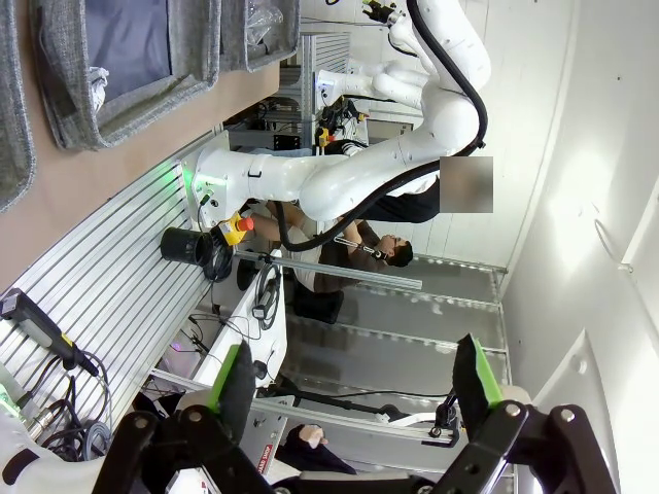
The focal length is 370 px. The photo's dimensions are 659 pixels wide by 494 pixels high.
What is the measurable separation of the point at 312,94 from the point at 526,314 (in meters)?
2.701

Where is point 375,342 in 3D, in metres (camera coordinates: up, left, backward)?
(-0.800, -0.376, -3.248)

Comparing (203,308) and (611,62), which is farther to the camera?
(611,62)

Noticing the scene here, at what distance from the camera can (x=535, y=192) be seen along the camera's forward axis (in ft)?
11.038

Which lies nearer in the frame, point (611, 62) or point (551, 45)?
point (611, 62)

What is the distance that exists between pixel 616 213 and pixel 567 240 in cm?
71.0

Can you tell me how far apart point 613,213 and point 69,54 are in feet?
8.575

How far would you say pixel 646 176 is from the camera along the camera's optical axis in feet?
5.037

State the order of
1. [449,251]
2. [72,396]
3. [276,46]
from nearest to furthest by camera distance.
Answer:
1. [72,396]
2. [276,46]
3. [449,251]

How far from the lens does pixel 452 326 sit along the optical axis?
133.34 inches

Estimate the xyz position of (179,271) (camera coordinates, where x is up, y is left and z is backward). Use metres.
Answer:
(-0.048, 0.396, -0.908)

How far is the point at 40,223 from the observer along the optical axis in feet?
1.075

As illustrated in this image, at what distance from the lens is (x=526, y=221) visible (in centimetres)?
355.4

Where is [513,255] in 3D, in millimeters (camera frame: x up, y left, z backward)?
(-36, -1989, -3797)

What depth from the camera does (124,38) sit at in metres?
0.374

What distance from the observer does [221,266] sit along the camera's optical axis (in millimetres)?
1092

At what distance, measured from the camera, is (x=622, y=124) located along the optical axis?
1.792m

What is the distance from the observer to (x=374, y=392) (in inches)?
108.53

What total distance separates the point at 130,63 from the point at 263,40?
455 millimetres

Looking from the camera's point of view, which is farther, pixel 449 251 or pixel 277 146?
pixel 449 251

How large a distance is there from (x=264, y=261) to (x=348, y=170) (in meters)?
0.562

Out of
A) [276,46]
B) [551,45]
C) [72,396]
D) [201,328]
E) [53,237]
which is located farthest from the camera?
[551,45]

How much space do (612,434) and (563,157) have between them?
2342 mm
